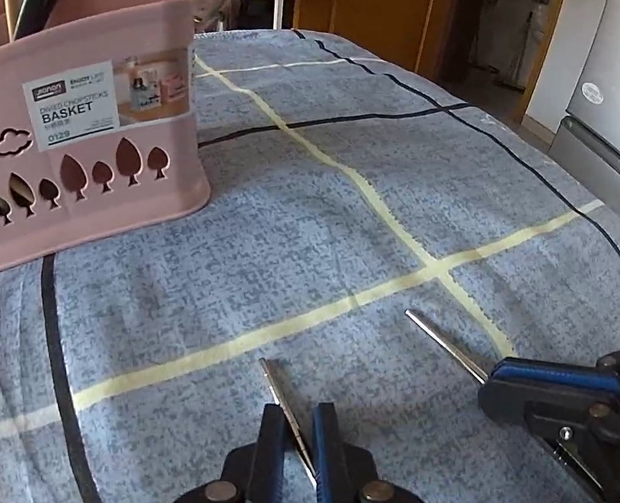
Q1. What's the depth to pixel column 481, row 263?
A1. 18.4 cm.

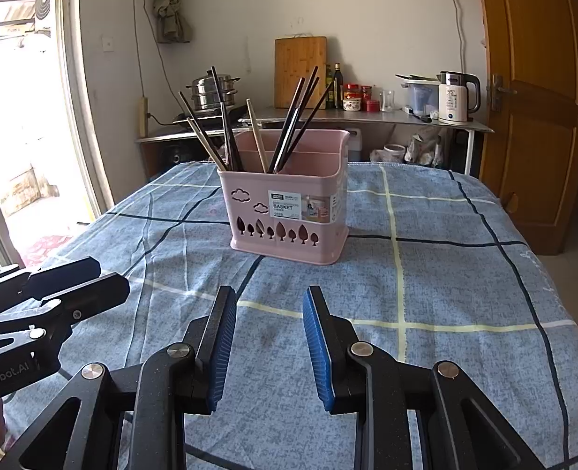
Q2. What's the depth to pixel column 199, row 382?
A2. 6.6 cm.

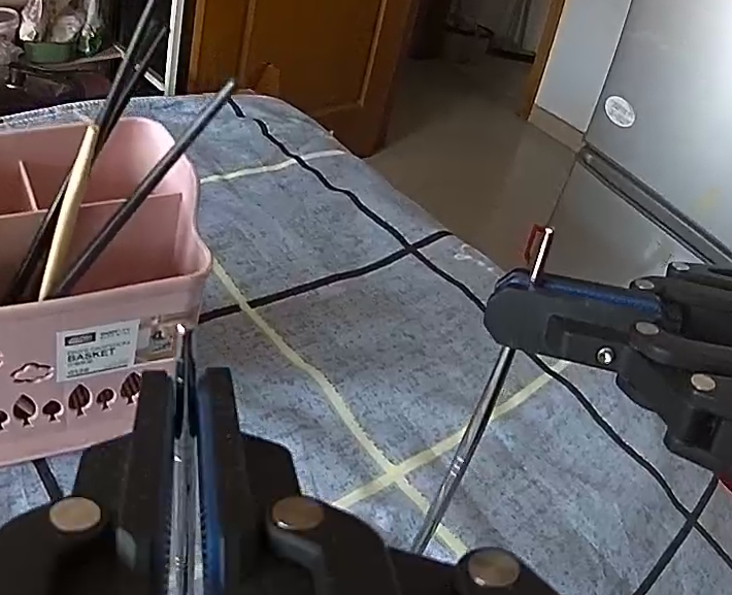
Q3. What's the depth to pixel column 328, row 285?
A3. 46.6 cm.

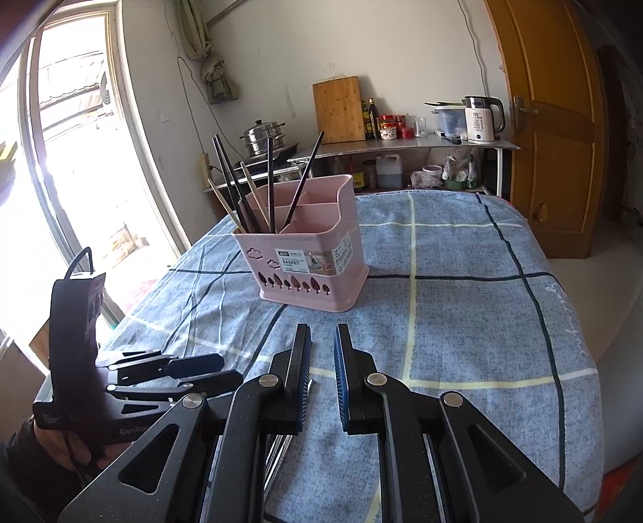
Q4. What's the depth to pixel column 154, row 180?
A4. 116.3 cm.

